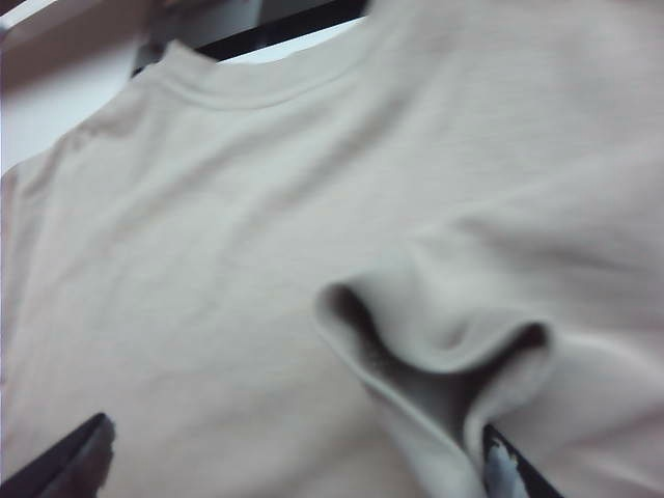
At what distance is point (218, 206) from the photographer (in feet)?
0.808

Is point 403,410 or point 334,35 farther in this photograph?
point 334,35

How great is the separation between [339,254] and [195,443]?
107 mm

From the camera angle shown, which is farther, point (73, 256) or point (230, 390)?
point (73, 256)

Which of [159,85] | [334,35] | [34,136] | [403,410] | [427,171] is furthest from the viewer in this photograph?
[34,136]

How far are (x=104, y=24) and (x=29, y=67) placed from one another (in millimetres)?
134

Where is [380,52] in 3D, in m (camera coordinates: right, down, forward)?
(0.018, -0.084, 0.204)

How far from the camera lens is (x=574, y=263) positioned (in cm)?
14.4

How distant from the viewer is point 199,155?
26.5 cm

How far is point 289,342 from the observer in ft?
0.648

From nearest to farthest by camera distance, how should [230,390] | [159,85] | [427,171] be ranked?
[427,171]
[230,390]
[159,85]

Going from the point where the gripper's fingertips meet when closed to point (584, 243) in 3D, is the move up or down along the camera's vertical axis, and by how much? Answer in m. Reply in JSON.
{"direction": "up", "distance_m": 0.038}

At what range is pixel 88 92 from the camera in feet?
1.242

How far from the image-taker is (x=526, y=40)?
17.4 cm

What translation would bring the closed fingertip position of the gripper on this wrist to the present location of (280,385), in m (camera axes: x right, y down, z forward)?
(-0.015, 0.020, 0.098)

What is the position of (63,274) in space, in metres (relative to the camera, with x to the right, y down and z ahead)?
(-0.183, 0.018, 0.317)

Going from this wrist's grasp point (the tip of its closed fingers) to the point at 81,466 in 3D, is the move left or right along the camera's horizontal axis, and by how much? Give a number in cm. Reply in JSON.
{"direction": "left", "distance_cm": 3.7}

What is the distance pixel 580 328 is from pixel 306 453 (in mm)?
107

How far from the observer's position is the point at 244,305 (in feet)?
0.716

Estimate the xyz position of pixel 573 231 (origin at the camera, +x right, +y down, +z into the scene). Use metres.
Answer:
(0.072, -0.005, 0.145)

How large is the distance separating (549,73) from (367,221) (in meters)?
0.084

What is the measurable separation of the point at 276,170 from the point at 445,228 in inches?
3.70

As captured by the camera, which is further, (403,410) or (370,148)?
(370,148)

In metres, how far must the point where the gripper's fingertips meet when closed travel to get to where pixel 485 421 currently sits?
0.073

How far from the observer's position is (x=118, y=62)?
0.364 m

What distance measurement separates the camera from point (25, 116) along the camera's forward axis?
1.445ft

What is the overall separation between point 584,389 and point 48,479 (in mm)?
131
